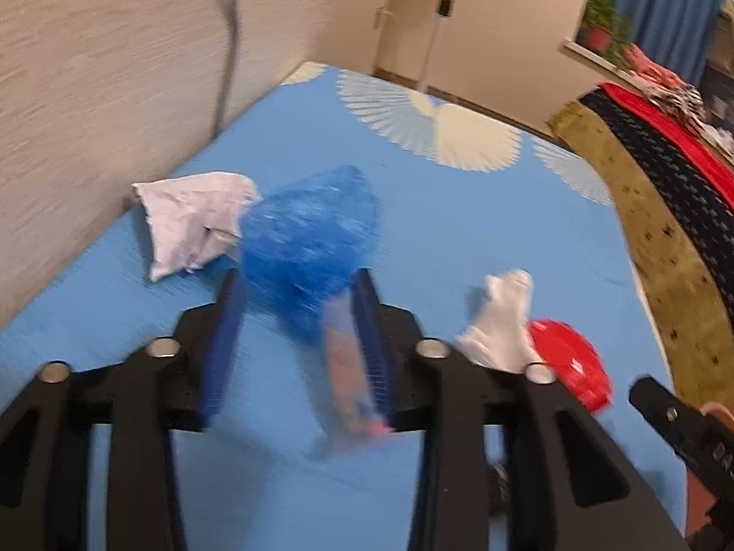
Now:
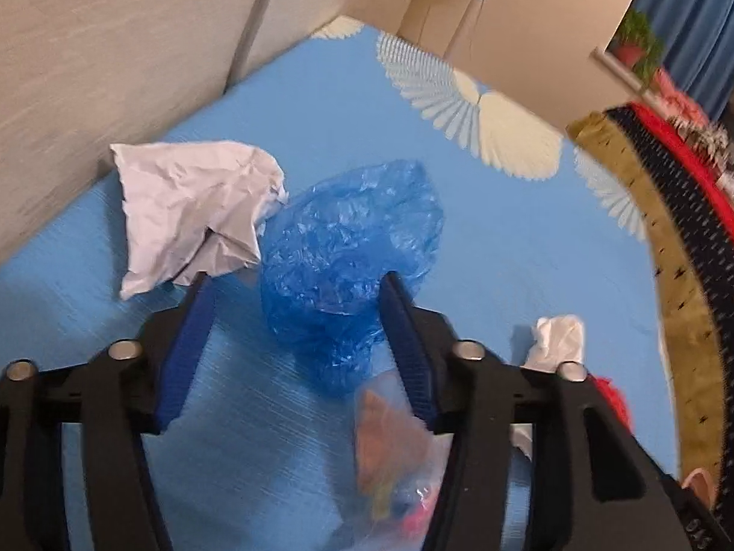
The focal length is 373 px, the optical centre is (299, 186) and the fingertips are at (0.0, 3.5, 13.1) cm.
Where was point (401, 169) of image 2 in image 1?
[341, 173]
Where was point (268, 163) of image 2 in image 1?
[245, 182]
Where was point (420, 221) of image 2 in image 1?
[364, 209]
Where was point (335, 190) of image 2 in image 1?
[291, 192]
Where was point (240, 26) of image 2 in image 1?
[217, 86]
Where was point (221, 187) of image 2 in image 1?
[213, 200]
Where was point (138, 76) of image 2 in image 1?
[144, 134]
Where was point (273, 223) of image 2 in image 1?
[247, 215]
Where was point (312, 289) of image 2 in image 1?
[277, 254]
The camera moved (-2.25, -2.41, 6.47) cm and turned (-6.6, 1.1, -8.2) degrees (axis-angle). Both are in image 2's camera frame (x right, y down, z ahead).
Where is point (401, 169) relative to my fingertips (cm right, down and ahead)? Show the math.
In image 1: (341, 173)
Lens distortion: small
Corrected for the turn = (341, 173) rotated by (6.6, -1.1, 8.2) degrees = (339, 136)
Disparity in x = 339 - 401 = -62 px
Pixels from centre = 339 - 299 = 40 px
Depth = (focal length * move right - pixels from centre * move ahead) / disparity = (373 * (-2.25) - 40 * 6.47) / (-62) = (-839.25 - 258.8) / (-62) = -1098.05 / (-62) = 17.7 cm
Right of the camera ~ 5.0 cm
Down from the camera ~ -0.8 cm
Offset = (right, down, depth) - fingertips = (5.0, -0.8, 17.7) - (0.0, 3.5, 13.1) = (5.0, -4.3, 4.6) cm
Between the fingers? no
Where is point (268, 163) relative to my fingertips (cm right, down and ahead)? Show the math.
In image 1: (245, 182)
Lens distortion: small
Corrected for the turn = (245, 182) rotated by (6.6, -1.1, 8.2) degrees = (241, 131)
Disparity in y = 131 - 163 = -32 px
Pixels from centre = 131 - 186 = -55 px
Depth = (focal length * move down - pixels from centre * move ahead) / disparity = (373 * (-2.41) - (-55) * 6.47) / (-32) = (-898.93 - (-355.85)) / (-32) = -543.08 / (-32) = 17.0 cm
Right of the camera = (x - centre x) * depth / focal length = (268 - 299) * 17.0 / 373 = -1.4 cm
Down from the camera = (y - centre y) * depth / focal length = (163 - 186) * 17.0 / 373 = -1.0 cm
Offset = (right, down, depth) - fingertips = (-1.4, -1.0, 17.0) - (0.0, 3.5, 13.1) = (-1.4, -4.5, 3.9) cm
Between the fingers? no
